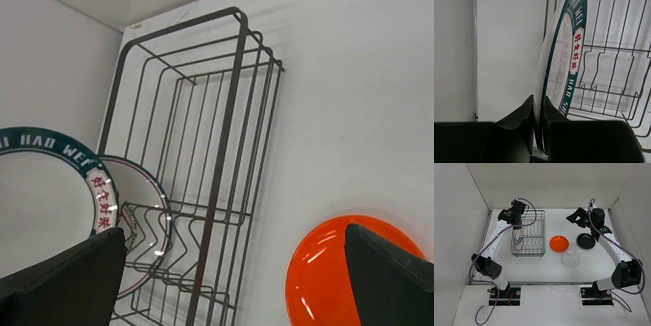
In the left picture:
**Question:** how far is the orange plate at (337, 297) in front of gripper along the direction its pointing
(Unit: cm) Just the number.
**Answer:** 7.4

**Question:** How far is the green-rimmed plate at (15, 191) beyond where the jaws currently end, along the gripper axis? (Unit: cm) Just the number.
**Answer:** 18.1

**Question:** Operator question: is the green-rimmed plate at (15, 191) on the right of the gripper?
**Answer:** No

**Question:** what's the side-to-side gap from the fingers to the orange plate at (337, 297)
(Unit: cm) Just the number. Positive means right.
**Answer:** 9.5

